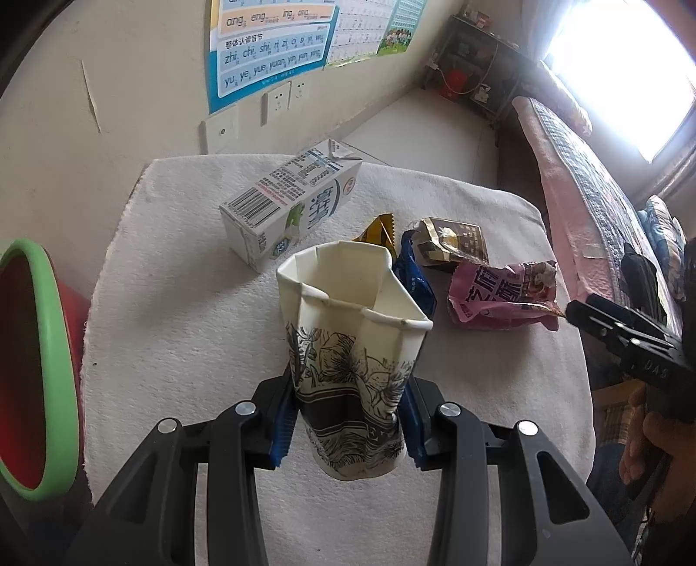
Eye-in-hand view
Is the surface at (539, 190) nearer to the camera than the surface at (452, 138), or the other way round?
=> surface at (539, 190)
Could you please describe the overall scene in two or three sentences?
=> A gripper is holding a crumpled, patterned paper container above a surface covered with a pale cloth, where a carton and several wrappers are lying. Educational posters hang on the wall behind it, and a bed stands near a bright window at the upper right. A hand holding a second dark device is visible at the right edge.
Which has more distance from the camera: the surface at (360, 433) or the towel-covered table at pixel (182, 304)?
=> towel-covered table at pixel (182, 304)
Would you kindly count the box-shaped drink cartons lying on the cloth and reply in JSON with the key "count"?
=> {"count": 1}
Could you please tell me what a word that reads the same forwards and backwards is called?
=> A word that reads the same forwards and backwards is called a palindrome.
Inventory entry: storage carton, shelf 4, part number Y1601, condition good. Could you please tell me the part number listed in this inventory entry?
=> The part number listed is Y1601.
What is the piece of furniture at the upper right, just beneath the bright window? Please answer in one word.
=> Bed
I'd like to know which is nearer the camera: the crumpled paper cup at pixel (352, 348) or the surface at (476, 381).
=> crumpled paper cup at pixel (352, 348)
